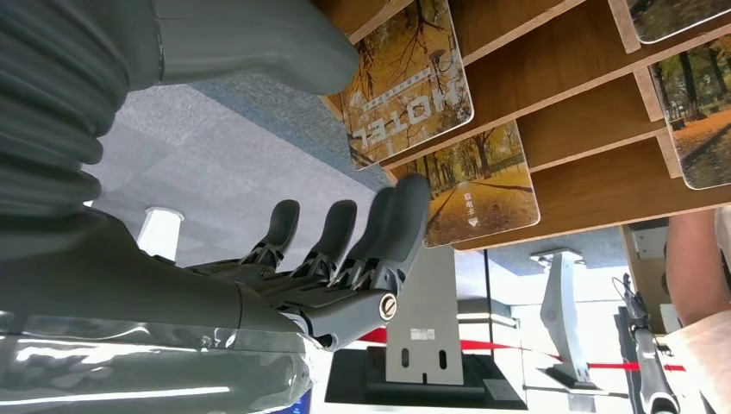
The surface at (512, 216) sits 14.8 centimeters from the camera.
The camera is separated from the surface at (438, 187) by 16.9 centimeters.
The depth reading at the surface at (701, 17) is 8.5 centimeters.
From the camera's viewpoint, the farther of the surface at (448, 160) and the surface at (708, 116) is the surface at (448, 160).
